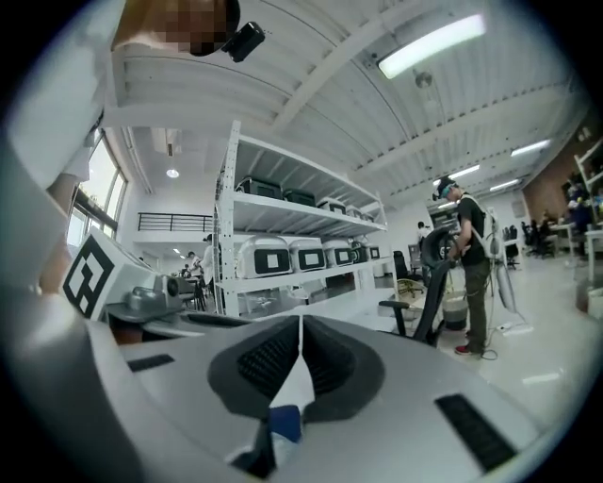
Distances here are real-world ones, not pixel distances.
The point at 403,308 from the point at 294,140, distance? -> 2.42 metres.
Distance from camera: which is greater, the point at 403,308 or the point at 417,173? -> The point at 417,173.
How much farther from the camera is the point at 294,140 than the point at 265,128? -> 0.38 metres.
What is the direct line distance between the point at 373,256 and the point at 217,272? -> 1.73 metres.
How far back is the point at 340,230 relative to the point at 217,272, as seen by the camera? -> 0.69 metres.
Looking at this photo, what's the depth of the point at 373,256? -> 1.72 metres.
